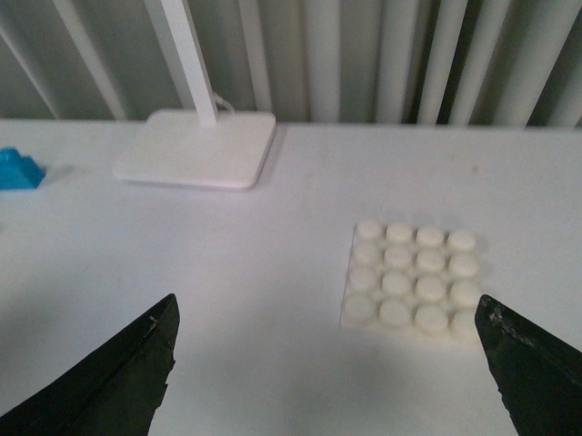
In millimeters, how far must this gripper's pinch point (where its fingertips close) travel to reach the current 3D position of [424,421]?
239

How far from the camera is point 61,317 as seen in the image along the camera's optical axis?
37.0cm

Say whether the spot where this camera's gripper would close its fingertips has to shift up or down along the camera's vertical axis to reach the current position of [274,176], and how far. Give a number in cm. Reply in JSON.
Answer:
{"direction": "up", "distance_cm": 8.3}

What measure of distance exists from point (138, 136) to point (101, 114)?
181 mm

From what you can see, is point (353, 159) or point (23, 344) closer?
point (23, 344)

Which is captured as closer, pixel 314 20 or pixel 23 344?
pixel 23 344

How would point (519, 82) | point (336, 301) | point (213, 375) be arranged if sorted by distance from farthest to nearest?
point (519, 82)
point (336, 301)
point (213, 375)

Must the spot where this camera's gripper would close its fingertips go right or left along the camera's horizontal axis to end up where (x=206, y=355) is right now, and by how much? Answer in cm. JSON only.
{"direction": "left", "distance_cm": 8.5}

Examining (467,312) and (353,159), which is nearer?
(467,312)

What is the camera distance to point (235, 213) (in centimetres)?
44.4

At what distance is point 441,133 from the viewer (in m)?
0.507

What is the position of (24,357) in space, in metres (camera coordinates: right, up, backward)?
(-0.258, -0.130, -0.346)

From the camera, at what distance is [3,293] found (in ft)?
1.298

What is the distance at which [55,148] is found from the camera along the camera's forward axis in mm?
579

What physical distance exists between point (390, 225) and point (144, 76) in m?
0.479

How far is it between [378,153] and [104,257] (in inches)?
14.48

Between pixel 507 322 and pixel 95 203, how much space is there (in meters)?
0.503

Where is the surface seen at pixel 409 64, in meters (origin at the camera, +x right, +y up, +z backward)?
(0.168, 0.225, -0.510)

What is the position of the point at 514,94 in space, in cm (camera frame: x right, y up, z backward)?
(30.3, 17.4, -48.8)

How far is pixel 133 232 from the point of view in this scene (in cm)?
43.6

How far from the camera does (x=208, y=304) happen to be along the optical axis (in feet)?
1.195

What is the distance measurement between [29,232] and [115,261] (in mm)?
141

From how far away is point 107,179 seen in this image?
0.511 metres

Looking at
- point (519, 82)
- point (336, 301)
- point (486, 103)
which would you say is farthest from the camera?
point (486, 103)

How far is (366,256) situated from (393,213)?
2.84 inches

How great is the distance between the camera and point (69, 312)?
37.2 centimetres

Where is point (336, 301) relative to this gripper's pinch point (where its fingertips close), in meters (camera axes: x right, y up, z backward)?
(0.036, -0.054, -0.252)
